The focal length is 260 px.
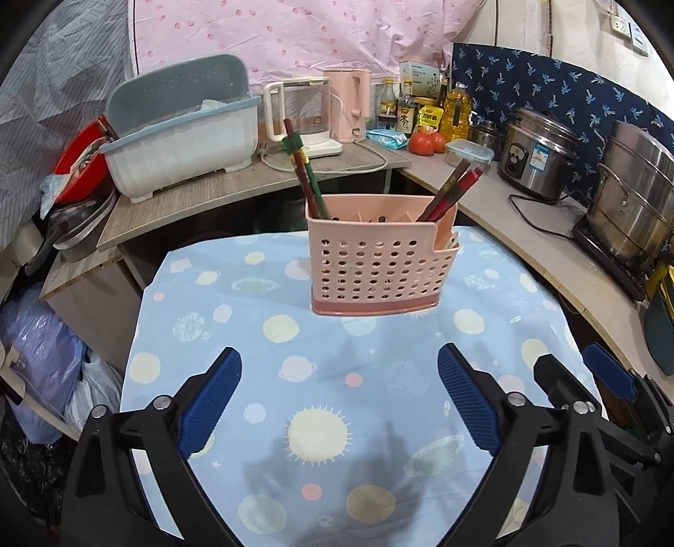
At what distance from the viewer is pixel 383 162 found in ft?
2.013

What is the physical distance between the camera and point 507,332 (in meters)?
0.312

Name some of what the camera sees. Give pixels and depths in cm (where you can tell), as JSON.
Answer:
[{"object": "blue dish rack", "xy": [181, 126], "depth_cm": 40.5}, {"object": "rice cooker", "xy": [539, 153], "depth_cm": 50.4}, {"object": "glass kettle", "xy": [303, 113]}, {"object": "blue planet-print cloth", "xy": [295, 400], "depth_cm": 25.4}, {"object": "steel pot", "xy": [636, 201]}, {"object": "pink kettle", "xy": [350, 102], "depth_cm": 63.9}]

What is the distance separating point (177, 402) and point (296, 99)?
91.2 centimetres

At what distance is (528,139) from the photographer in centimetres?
51.2

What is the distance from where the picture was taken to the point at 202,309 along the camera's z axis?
33.9 centimetres

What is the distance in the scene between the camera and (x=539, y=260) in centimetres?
39.3

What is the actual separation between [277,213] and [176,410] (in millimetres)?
722

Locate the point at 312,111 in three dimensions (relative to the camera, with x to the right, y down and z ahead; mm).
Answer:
(-87, -568, 780)

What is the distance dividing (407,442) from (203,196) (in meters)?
0.552

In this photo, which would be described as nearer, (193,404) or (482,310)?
(193,404)

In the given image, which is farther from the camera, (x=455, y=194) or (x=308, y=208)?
(x=308, y=208)

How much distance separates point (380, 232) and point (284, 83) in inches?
21.10

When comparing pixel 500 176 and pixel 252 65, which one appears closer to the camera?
pixel 252 65

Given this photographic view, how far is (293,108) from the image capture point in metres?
0.742

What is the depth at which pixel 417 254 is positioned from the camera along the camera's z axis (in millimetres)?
283

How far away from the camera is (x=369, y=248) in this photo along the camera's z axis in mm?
271

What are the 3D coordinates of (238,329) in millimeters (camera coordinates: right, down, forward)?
(-131, 74, 318)
